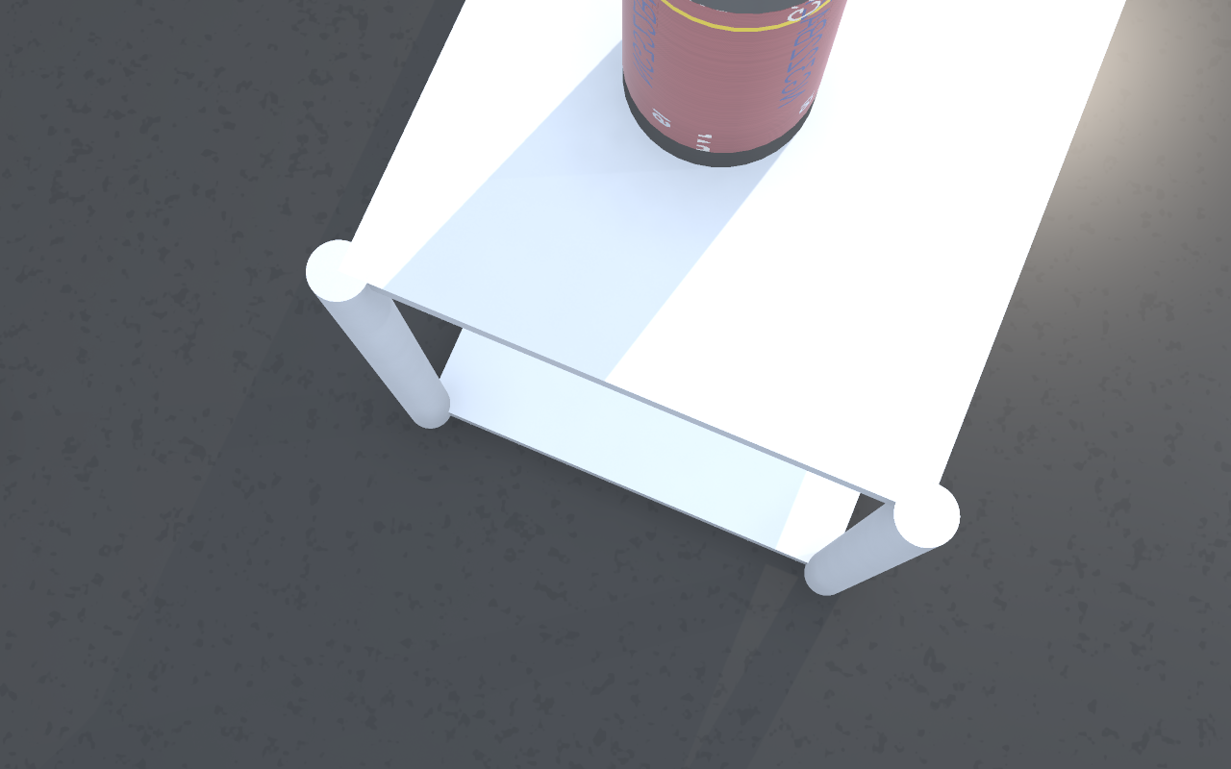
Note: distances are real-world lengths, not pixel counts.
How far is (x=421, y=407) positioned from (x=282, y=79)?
0.694ft

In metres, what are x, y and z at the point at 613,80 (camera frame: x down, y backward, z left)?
(-0.106, -0.543, 0.001)

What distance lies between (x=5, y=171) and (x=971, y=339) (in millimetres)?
529

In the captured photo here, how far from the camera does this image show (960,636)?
0.762 metres

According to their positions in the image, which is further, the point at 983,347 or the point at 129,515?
the point at 129,515

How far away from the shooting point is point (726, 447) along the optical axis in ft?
2.529

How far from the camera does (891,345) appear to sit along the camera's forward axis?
1.721ft

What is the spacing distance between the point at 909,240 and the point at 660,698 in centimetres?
31.2

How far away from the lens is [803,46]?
0.449 m

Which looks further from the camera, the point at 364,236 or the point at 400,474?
the point at 400,474

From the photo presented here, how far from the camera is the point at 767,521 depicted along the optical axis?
2.506 feet

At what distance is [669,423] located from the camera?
77.3cm

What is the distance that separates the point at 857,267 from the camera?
0.530 m

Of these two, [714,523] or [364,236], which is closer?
[364,236]

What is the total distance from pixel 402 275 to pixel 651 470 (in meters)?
0.267

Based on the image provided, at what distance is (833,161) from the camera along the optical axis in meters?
0.537

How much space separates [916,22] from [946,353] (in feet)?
0.388

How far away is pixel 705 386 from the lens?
1.713 ft

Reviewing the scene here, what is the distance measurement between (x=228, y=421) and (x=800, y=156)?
14.56 inches

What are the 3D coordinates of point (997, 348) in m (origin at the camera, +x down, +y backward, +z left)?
(-0.018, -0.790, -0.193)

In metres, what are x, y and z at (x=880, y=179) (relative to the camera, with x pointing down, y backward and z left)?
(-0.070, -0.536, -0.091)
